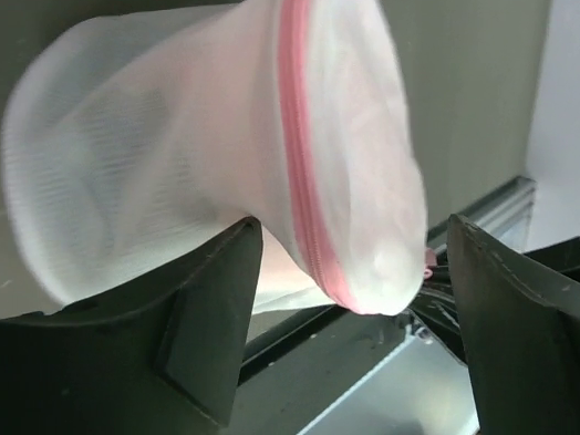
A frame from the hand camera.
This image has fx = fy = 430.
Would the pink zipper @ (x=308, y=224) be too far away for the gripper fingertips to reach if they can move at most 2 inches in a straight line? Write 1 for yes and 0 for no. 0
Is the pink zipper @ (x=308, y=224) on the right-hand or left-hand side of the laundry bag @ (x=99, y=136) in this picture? right
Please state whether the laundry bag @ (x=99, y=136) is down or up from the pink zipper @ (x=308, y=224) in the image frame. up
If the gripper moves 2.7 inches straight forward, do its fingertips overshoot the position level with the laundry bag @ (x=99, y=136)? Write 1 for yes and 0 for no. 1
